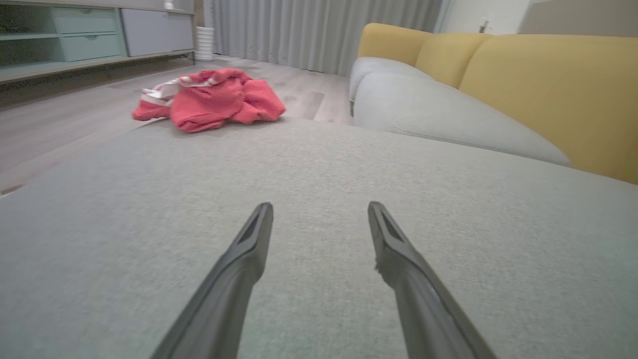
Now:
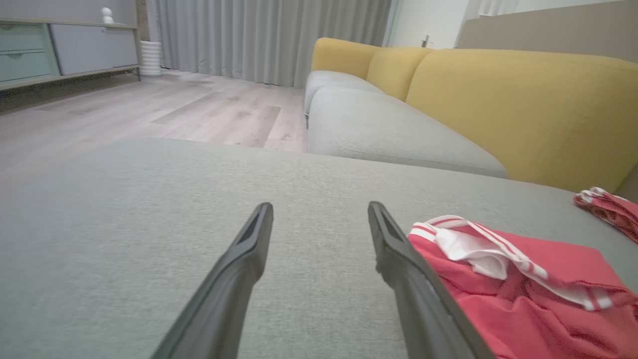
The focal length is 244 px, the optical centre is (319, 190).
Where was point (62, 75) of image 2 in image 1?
[129, 56]
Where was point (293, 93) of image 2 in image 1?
[337, 81]
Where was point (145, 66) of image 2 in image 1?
[199, 50]
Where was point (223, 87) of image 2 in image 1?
[269, 72]
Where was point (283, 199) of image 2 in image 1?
[352, 159]
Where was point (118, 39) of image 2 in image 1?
[178, 24]
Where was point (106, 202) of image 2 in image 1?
[200, 149]
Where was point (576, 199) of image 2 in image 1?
out of view
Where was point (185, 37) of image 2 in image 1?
[236, 24]
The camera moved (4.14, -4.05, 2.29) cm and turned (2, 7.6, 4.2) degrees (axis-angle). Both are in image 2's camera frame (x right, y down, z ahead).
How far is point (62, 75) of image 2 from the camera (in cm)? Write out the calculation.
Same point in image 1: (129, 56)
Lens distortion: too large to triangulate
Depth ≈ 157.4 cm
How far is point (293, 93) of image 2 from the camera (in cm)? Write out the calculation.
Same point in image 1: (337, 81)
Lens distortion: small
With the camera's turn undone = (337, 81) rotated by (-2, -7.6, -4.2) degrees = (297, 91)
Parallax in x = 297 - 293 = 4 px, too small to triangulate
Depth ≈ 305.5 cm
